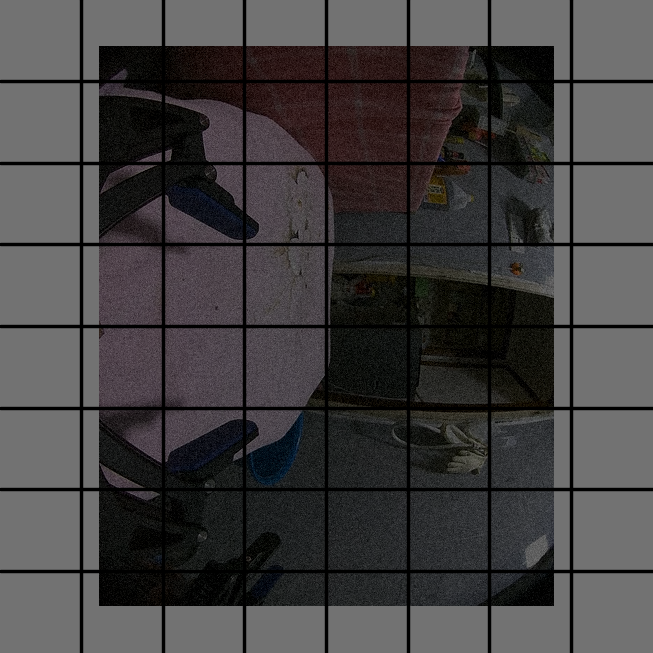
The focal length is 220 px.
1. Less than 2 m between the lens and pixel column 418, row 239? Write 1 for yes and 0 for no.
1
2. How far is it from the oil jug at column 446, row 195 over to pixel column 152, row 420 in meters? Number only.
0.930
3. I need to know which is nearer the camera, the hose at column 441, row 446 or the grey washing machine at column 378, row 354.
hose
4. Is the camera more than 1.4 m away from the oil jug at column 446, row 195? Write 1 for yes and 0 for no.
0
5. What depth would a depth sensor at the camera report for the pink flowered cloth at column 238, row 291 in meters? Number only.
0.178
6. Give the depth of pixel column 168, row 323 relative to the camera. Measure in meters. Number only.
0.116
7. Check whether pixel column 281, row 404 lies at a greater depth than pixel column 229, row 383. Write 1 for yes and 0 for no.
1
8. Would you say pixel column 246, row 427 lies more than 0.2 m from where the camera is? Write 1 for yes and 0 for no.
0
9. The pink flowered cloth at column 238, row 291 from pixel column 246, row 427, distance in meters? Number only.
0.120
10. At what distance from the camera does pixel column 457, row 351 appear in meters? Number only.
1.866
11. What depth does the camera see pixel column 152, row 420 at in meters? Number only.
0.101
